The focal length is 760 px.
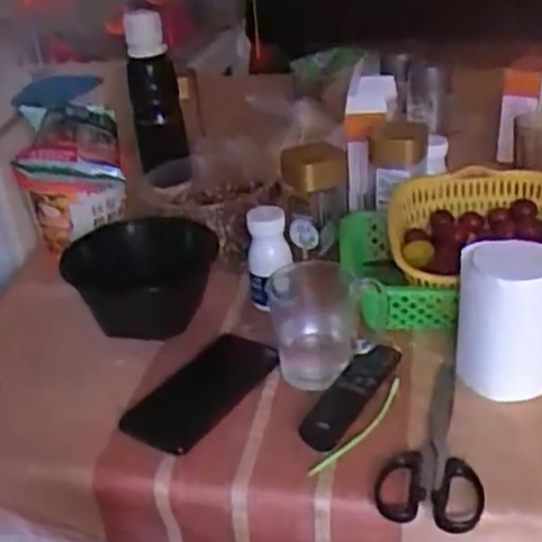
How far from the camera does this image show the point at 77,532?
678 millimetres

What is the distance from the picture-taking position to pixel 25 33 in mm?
1408

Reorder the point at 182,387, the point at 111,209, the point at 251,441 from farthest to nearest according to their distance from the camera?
1. the point at 111,209
2. the point at 182,387
3. the point at 251,441

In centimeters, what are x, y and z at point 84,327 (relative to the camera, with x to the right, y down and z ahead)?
(-20.2, 6.2, 81.9)

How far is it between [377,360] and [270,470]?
154 mm

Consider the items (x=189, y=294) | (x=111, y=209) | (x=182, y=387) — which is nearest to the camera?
(x=182, y=387)

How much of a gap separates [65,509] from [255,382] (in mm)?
206

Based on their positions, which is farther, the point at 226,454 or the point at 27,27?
the point at 27,27

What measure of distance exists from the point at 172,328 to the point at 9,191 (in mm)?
365

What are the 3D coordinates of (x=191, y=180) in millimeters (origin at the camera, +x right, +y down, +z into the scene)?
(-114, -130, 1090)

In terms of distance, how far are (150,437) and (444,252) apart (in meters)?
0.342

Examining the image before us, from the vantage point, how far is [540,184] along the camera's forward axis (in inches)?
33.13

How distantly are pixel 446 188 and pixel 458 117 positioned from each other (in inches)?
14.00

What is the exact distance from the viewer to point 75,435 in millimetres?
688

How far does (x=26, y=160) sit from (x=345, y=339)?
397mm

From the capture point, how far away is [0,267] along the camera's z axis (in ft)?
3.492

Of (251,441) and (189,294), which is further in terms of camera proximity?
(189,294)

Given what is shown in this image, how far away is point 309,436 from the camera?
2.064 ft

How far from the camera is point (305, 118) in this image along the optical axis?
3.604ft

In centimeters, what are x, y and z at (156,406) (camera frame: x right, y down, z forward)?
(-10.5, 12.5, 69.7)

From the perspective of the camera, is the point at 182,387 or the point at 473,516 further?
the point at 182,387

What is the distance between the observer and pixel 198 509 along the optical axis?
62.3cm

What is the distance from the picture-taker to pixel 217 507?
2.017 feet
